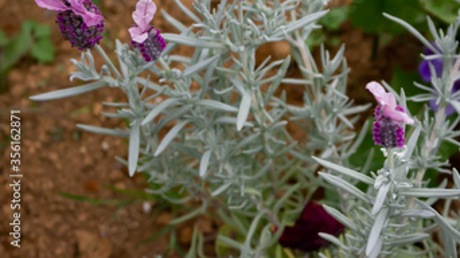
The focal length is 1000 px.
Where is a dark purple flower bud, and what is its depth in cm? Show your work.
Location: (311, 229)
Opposite edges: (280, 243), (332, 218)
Span in pixels = √((332 - 280)² + (243 - 218)²) = 58 px
Actual span ≈ 3.0 cm
Depth = focal length × actual span / span in pixels = 1000 × 3.0 / 58 = 51.7 cm
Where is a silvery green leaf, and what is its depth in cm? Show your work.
Location: (69, 92)
Opposite edges: (30, 98), (106, 83)
Span in pixels = √((106 - 30)² + (98 - 83)²) = 77 px
Actual span ≈ 3.4 cm
Depth = focal length × actual span / span in pixels = 1000 × 3.4 / 77 = 44.2 cm
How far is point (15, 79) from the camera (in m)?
0.648
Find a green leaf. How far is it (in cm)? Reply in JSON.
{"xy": [388, 2], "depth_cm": 60.8}
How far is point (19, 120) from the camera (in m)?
0.626
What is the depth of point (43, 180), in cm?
60.9
